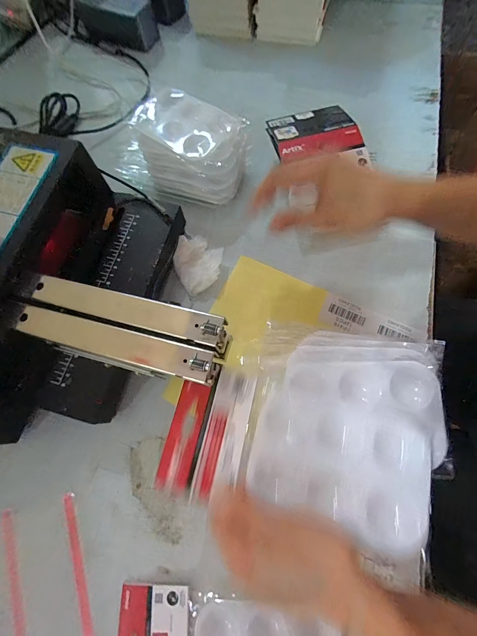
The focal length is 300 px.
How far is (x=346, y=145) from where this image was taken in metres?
0.351

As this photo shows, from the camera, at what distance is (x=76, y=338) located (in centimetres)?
24.6

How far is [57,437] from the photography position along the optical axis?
317 millimetres

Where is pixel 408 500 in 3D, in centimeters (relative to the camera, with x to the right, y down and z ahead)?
(11.6, 12.4, 20.1)

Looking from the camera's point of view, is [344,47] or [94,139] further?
[344,47]

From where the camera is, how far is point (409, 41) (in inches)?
19.73

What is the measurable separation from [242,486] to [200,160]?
0.351m

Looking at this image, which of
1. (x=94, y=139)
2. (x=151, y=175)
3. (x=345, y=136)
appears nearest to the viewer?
(x=345, y=136)

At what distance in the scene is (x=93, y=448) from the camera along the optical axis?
0.315 metres

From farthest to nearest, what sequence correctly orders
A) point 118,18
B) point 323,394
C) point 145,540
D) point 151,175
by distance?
point 118,18
point 151,175
point 145,540
point 323,394

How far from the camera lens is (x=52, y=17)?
549mm

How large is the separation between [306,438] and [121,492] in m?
0.206

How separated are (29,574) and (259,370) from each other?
0.298m

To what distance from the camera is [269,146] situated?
41.2 cm

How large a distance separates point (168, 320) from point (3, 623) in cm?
32.1

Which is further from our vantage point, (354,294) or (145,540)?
(354,294)

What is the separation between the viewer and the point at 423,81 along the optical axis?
0.458 m

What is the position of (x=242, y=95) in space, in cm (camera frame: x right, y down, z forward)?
(0.6, -35.8, 47.6)

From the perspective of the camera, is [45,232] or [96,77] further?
[96,77]

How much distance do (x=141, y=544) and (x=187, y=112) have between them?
1.597 feet

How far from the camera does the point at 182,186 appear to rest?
0.391 meters

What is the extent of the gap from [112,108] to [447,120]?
2.485ft

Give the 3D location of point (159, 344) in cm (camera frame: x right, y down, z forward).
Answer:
(-6.3, 2.1, 23.6)
